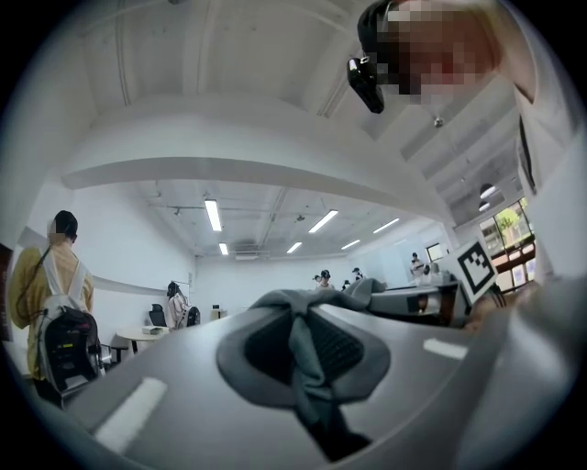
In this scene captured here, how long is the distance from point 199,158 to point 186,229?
4.13 meters

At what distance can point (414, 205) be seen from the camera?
211.0 cm

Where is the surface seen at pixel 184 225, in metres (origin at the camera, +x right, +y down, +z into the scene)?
(-3.499, -0.302, 3.570)

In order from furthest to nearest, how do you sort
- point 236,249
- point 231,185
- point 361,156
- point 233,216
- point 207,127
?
point 236,249
point 233,216
point 231,185
point 361,156
point 207,127

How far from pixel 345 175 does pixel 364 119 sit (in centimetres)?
192.7

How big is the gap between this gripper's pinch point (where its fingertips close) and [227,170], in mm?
1181

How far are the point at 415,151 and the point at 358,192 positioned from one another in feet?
10.47

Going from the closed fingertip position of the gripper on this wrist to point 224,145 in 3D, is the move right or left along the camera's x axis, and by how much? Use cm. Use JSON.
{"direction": "left", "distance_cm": 59.8}

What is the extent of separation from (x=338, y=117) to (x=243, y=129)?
188.6cm

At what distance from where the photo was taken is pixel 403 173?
2407 mm

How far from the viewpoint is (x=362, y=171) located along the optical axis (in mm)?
1581

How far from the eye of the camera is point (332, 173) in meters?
1.28

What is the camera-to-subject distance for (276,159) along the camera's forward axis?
3.485ft

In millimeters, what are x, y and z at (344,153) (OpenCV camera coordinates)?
(591, -1038, 1562)

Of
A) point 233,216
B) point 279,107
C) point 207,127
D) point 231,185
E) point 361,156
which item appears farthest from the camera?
point 233,216

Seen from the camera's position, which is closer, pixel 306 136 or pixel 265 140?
pixel 265 140

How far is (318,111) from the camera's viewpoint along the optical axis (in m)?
1.67

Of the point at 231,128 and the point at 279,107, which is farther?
the point at 279,107

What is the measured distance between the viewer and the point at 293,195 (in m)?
3.77

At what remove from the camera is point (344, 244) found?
668.8 centimetres

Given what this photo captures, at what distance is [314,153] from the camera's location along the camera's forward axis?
4.271ft

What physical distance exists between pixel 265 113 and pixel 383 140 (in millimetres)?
2904

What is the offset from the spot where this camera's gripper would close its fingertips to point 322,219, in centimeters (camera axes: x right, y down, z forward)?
(66.7, -47.4, 363.9)

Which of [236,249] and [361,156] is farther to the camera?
[236,249]

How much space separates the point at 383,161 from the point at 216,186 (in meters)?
3.44

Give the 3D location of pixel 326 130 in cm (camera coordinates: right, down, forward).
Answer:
(39.0, -145.2, 163.2)

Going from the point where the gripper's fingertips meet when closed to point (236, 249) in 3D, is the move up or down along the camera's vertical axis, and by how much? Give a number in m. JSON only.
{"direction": "down", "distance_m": 0.581}
